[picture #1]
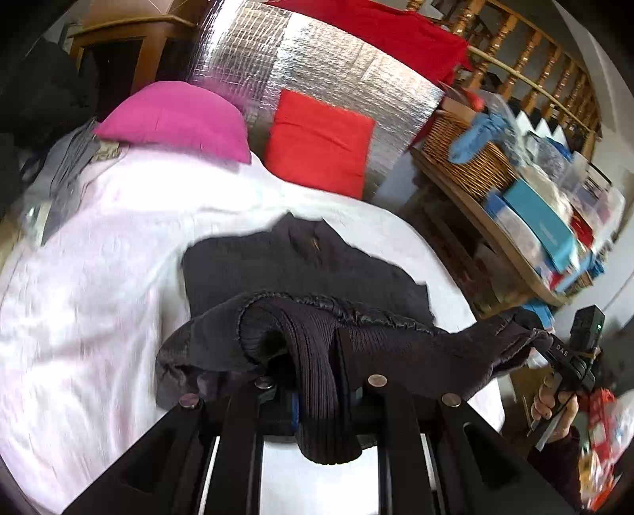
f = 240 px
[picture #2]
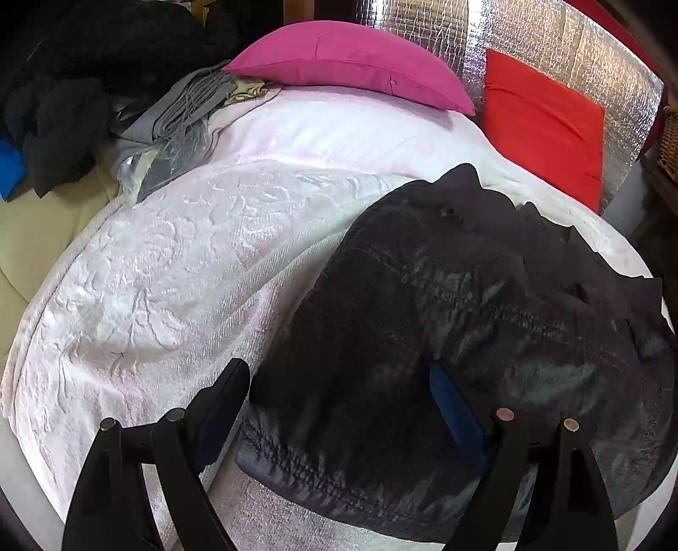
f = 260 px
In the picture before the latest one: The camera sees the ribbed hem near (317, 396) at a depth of 8.3 cm.
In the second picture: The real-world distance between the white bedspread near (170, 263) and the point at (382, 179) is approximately 26.6 cm.
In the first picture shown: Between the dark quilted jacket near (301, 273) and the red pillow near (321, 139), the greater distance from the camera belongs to the red pillow.
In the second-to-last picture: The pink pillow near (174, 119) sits 38.3 cm from the camera.
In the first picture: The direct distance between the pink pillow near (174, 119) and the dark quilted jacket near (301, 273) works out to 44.0 cm.
